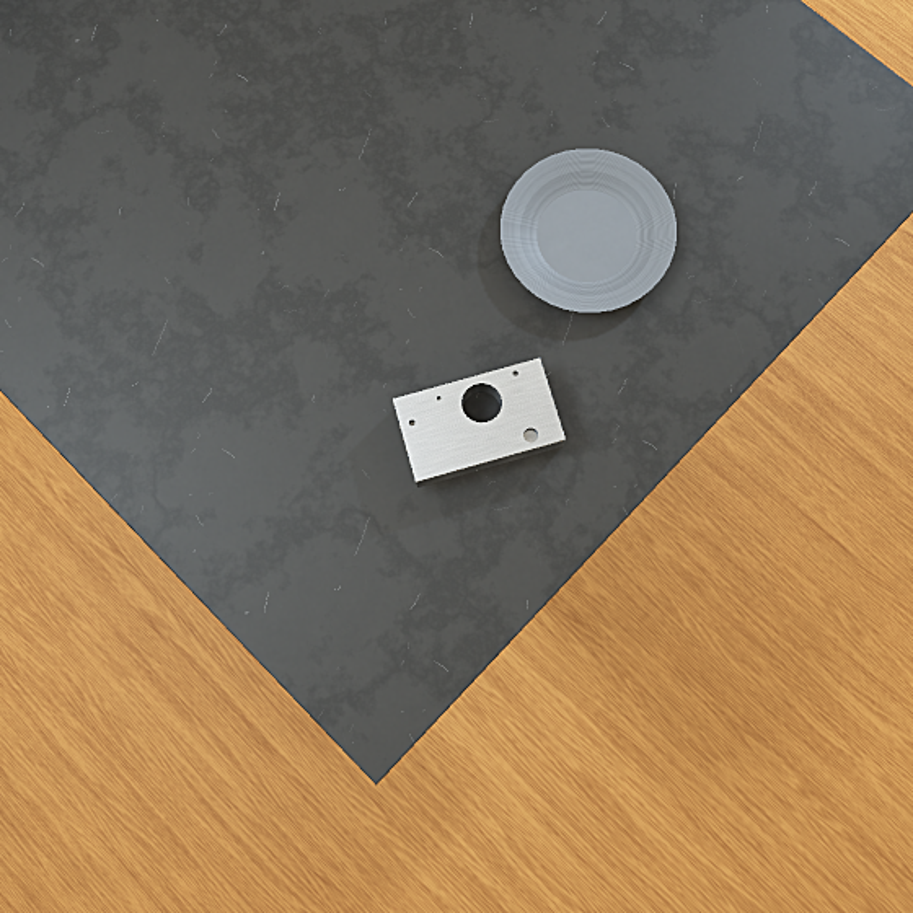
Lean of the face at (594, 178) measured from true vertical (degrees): 68°
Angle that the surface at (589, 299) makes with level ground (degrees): 22°
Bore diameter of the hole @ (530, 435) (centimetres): 1.6 cm
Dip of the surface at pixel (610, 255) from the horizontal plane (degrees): 0°
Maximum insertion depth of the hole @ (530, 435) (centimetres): 1.1 cm
